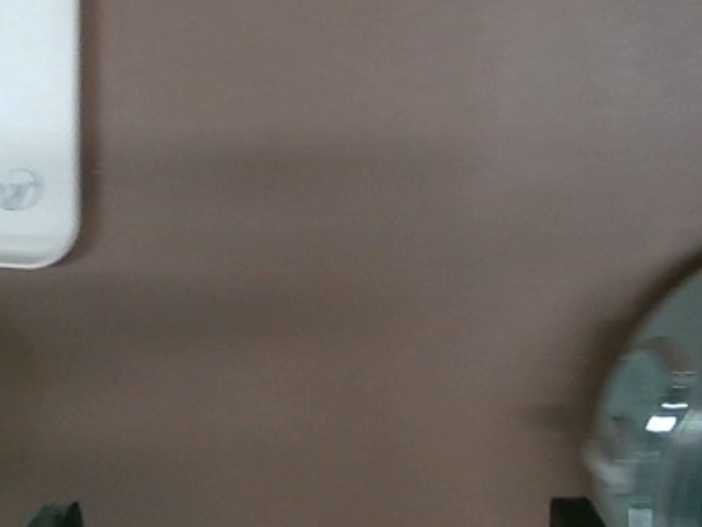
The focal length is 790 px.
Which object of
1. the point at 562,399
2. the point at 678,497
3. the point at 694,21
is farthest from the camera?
the point at 562,399

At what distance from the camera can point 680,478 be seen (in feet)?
1.231

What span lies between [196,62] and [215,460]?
0.261 meters

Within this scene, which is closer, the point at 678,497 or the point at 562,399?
the point at 678,497

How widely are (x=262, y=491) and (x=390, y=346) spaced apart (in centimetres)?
13.4

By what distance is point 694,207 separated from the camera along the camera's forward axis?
1.534 ft

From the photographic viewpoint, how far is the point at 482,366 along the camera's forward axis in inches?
19.78

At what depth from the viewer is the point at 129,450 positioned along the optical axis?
0.543 metres

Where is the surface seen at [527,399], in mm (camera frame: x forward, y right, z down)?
(503, 112, 86)

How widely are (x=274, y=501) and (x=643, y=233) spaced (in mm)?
296

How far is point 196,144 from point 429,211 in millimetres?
152

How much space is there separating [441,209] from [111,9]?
240 millimetres

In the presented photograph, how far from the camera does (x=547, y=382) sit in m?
0.499

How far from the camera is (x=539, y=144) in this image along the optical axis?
0.471 metres

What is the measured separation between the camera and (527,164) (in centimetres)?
47.4

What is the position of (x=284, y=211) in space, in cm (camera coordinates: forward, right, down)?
(49.8, -4.1, -3.3)

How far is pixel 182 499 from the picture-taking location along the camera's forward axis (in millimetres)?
546

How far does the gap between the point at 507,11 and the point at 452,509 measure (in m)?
0.318

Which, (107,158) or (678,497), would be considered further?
(107,158)

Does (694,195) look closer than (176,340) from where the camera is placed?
Yes

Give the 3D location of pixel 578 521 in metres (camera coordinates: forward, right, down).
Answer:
(0.136, 0.039, 0.044)

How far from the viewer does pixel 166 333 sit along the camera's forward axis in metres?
0.524

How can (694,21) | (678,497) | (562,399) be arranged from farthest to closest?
(562,399), (694,21), (678,497)
